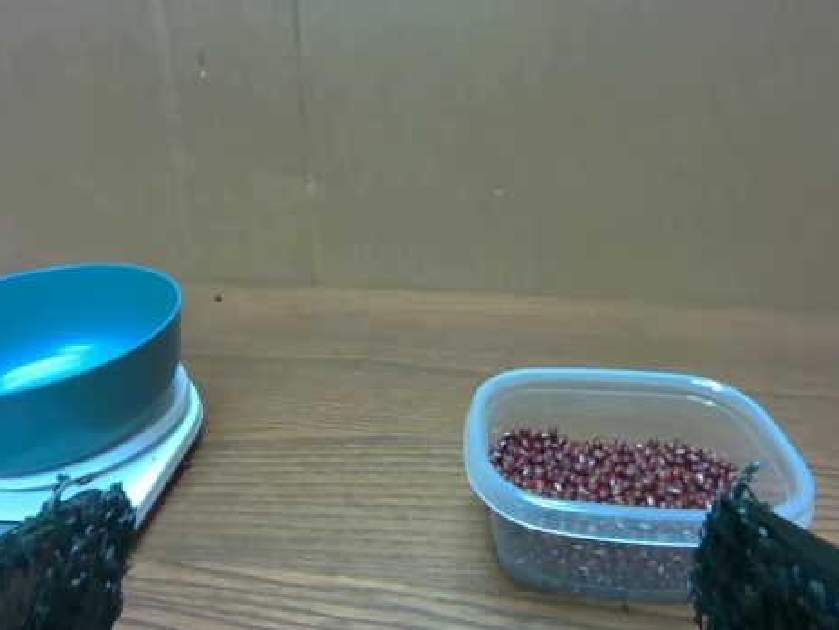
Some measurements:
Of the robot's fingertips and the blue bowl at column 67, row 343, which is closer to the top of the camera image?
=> the blue bowl at column 67, row 343
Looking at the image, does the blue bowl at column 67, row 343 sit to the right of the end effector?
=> nope
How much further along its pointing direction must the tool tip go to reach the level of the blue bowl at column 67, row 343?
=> ~11.5 inches
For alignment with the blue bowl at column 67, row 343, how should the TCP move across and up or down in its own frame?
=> 9.9 inches left, 4.9 inches down
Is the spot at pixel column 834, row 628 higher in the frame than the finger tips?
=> nope
